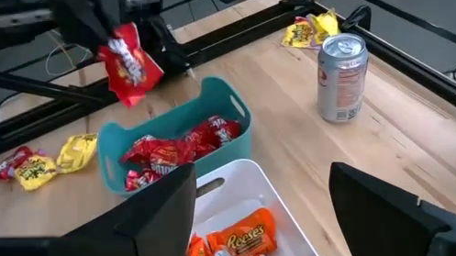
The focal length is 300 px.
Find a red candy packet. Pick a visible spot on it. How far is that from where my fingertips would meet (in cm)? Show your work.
Where the fingertips would meet: at (268, 175), depth ~ 10.9 cm
Red candy packet: at (134, 72), depth ~ 29.7 cm
Ahead = object depth - fingertip depth = 29.7 - 10.9 = 18.8 cm
Right of the fingertips ~ -11.5 cm
Down from the fingertips ~ -7.1 cm
Total distance = sqrt(ahead**2 + right**2 + down**2) = sqrt(18.8**2 + (-11.5)**2 + (-7.1)**2) = 23.2 cm
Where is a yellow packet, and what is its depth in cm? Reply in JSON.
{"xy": [79, 150], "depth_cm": 50.6}
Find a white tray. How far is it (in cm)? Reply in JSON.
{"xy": [246, 193], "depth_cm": 38.0}
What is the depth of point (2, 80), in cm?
49.3
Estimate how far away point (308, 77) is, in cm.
54.5
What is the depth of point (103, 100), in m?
0.59
